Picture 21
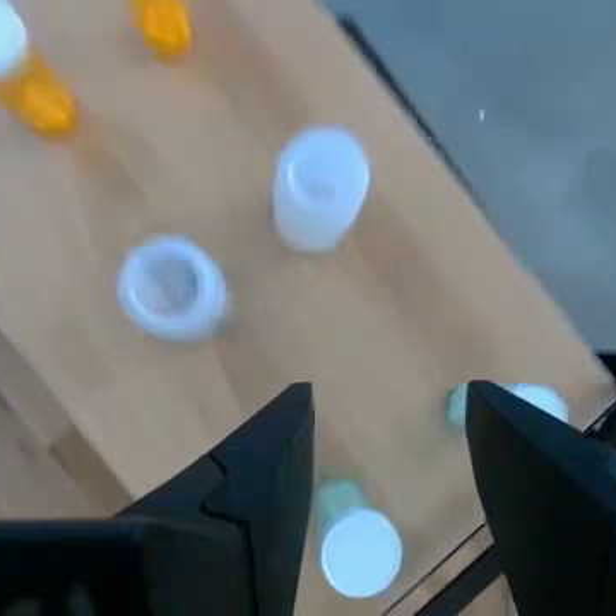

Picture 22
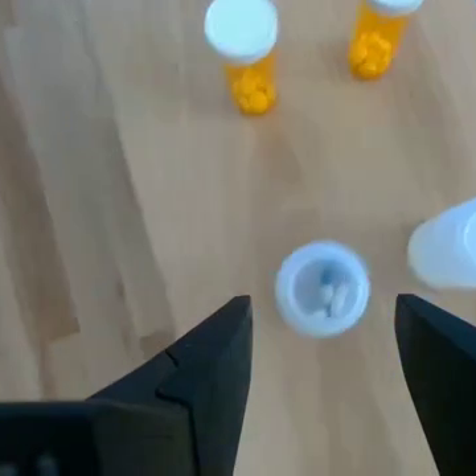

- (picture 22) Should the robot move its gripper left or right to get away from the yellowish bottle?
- left
